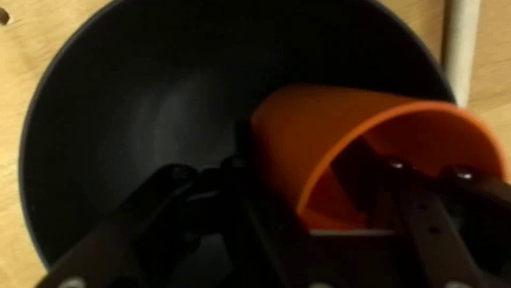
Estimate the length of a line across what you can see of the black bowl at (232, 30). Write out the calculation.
Real span ≈ 13.2 cm
Edges: (20, 155), (385, 7)
Apparent span = sqrt((385 - 20)^2 + (155 - 7)^2) = 394 px
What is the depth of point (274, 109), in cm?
17.4
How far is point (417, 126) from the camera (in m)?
0.150
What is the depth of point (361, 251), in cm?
9.0
